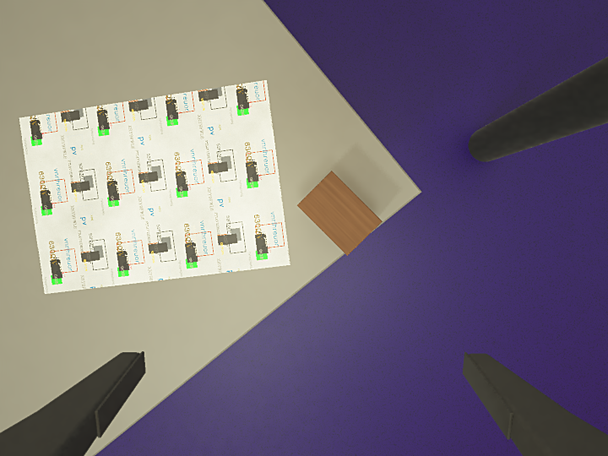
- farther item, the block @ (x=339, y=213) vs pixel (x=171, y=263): pixel (x=171, y=263)
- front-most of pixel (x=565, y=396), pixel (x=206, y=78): pixel (x=206, y=78)
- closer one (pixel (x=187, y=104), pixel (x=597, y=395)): pixel (x=187, y=104)
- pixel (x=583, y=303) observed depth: 43.0 in
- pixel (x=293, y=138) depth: 18.1 in
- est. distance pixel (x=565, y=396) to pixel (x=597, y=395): 3.3 in
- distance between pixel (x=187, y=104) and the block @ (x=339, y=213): 8.7 in
